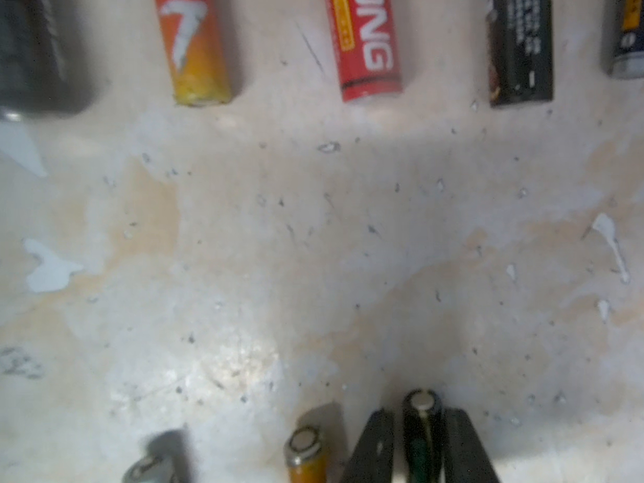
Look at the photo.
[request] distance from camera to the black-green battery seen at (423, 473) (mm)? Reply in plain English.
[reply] The camera sees the black-green battery seen at (423, 473) at a depth of 87 millimeters.
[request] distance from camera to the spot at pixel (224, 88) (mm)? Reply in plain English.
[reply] The camera sees the spot at pixel (224, 88) at a depth of 77 millimeters.
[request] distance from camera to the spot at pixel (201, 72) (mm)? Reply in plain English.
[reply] The camera sees the spot at pixel (201, 72) at a depth of 74 millimeters.
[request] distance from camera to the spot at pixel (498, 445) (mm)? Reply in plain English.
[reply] The camera sees the spot at pixel (498, 445) at a depth of 94 millimeters.
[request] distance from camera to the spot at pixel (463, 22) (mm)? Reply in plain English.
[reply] The camera sees the spot at pixel (463, 22) at a depth of 74 millimeters.
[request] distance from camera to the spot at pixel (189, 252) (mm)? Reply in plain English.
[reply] The camera sees the spot at pixel (189, 252) at a depth of 91 millimeters.
